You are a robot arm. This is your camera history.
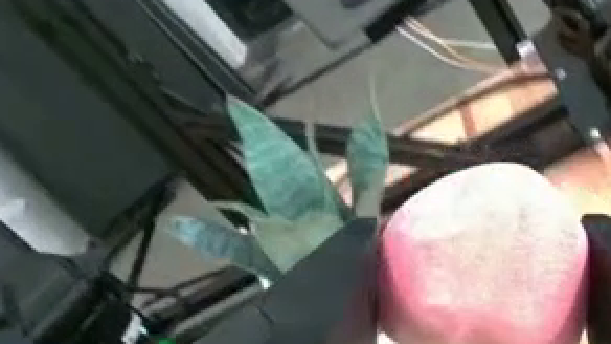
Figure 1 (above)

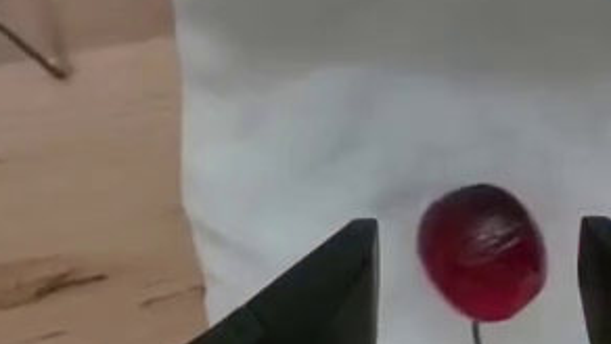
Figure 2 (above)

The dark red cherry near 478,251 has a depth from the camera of 11cm.
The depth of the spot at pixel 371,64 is 11cm.
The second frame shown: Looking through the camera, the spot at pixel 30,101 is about 15cm away.
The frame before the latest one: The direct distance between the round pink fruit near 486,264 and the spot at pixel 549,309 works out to 1cm.
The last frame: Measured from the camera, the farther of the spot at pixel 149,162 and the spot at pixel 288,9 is the spot at pixel 149,162.
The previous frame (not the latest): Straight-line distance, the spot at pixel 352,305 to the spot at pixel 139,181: 321cm.
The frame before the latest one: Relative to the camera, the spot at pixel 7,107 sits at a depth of 296cm.
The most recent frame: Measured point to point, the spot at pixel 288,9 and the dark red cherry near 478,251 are 5cm apart.
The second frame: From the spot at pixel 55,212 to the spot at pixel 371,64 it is 8cm.
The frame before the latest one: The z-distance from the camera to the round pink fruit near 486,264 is 9cm.
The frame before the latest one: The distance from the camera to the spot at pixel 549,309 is 9cm.
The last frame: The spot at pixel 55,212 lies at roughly 16cm from the camera.
